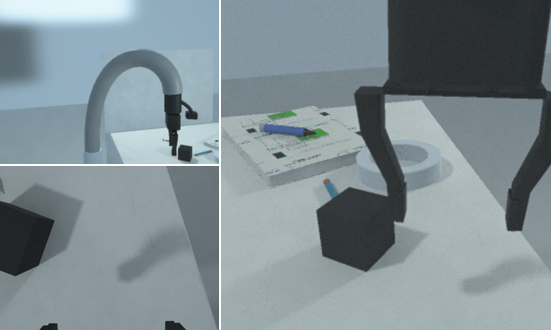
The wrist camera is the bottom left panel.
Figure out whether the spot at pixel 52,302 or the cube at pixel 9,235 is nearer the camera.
The cube at pixel 9,235 is closer.
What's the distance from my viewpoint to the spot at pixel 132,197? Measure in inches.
Looks like 7.9 inches.
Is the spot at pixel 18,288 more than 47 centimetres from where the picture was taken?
no
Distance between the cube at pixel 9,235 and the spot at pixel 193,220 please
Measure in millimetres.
I'd say 931 millimetres.
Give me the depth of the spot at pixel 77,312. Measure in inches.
Somewhere near 8.4 inches.
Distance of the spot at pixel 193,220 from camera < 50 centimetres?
no
